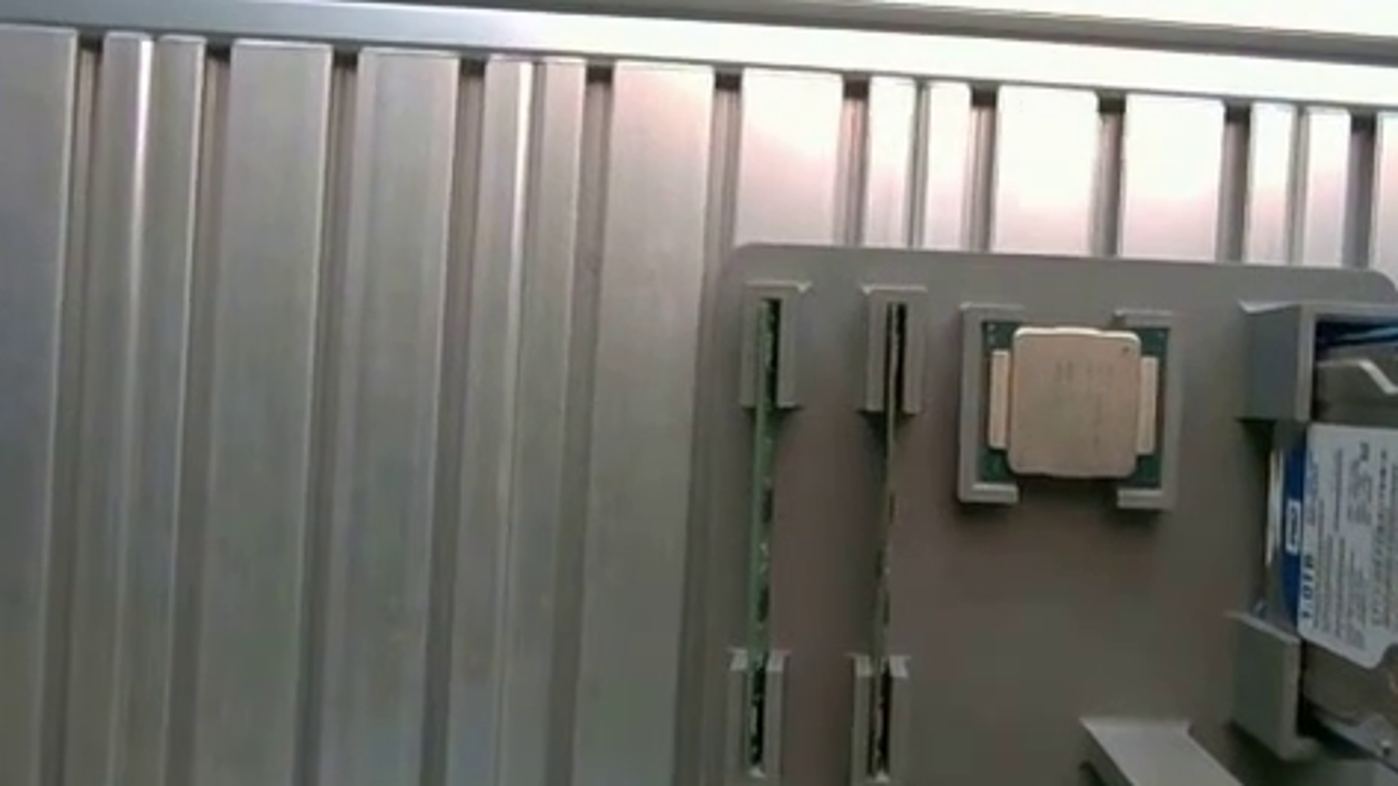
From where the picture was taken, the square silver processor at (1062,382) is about 34 centimeters away.
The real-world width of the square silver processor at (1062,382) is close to 4 centimeters.
